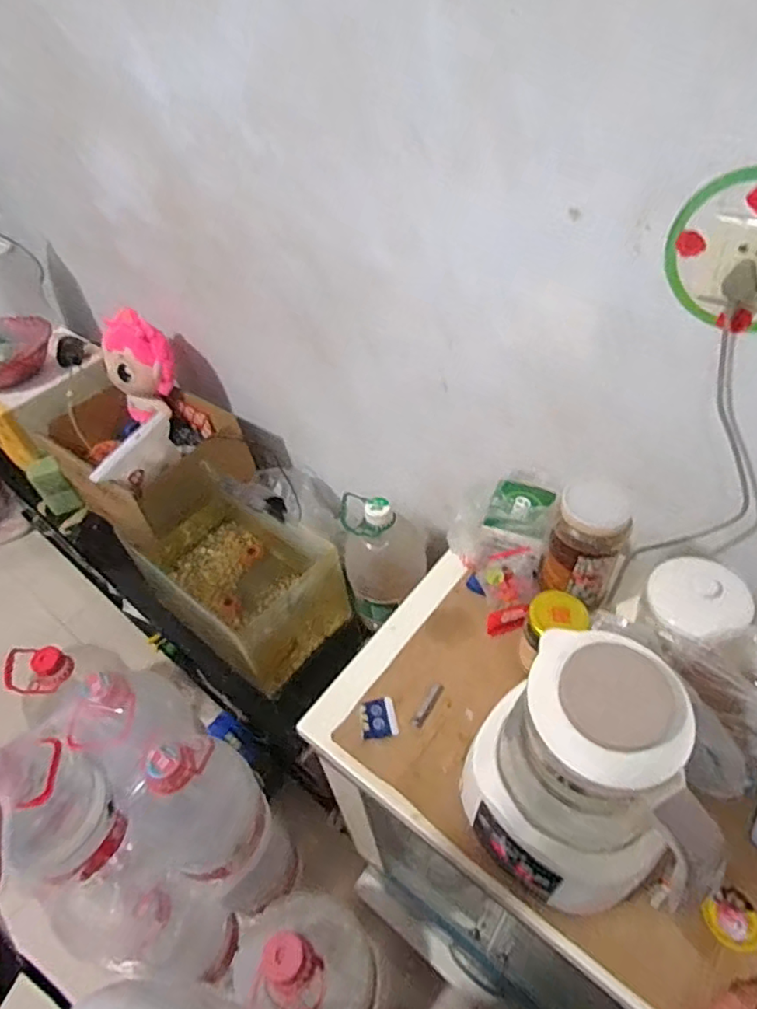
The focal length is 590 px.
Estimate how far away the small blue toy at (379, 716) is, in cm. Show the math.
Edge pixels: (379, 697), (379, 740)
Physical size ≈ 4.7 cm
Size in the image = 740 - 697 = 43 px
Distance from the camera = focal length · physical size / size in the image = 590 · 4.7 / 43 = 64.5 cm
